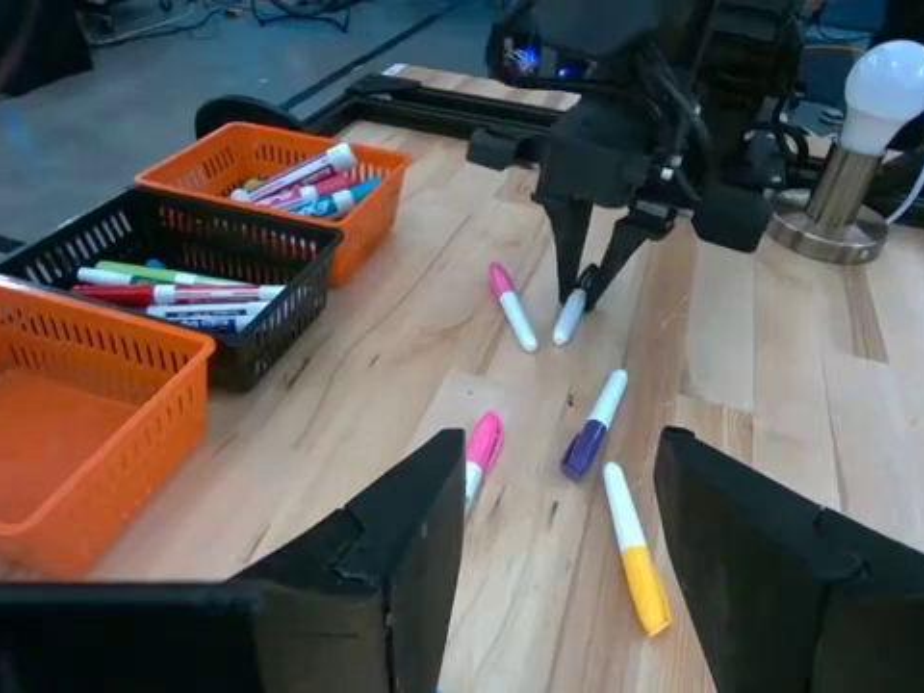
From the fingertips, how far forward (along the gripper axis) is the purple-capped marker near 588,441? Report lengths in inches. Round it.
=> 7
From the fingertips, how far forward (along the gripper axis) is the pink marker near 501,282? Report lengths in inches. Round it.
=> 13
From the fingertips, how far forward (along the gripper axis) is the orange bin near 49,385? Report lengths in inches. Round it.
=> 8
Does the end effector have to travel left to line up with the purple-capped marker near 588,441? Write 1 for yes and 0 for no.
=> 0
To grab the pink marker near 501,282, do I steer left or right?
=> left
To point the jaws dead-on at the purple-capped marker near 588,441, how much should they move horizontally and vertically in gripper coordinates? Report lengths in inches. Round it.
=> 1 right and 4 down
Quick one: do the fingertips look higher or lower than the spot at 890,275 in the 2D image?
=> lower
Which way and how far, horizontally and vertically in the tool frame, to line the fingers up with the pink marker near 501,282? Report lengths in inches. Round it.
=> 1 left and 2 down
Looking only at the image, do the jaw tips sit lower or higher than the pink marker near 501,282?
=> lower
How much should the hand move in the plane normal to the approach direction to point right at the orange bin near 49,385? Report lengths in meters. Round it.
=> 0.26 left and 0.07 down
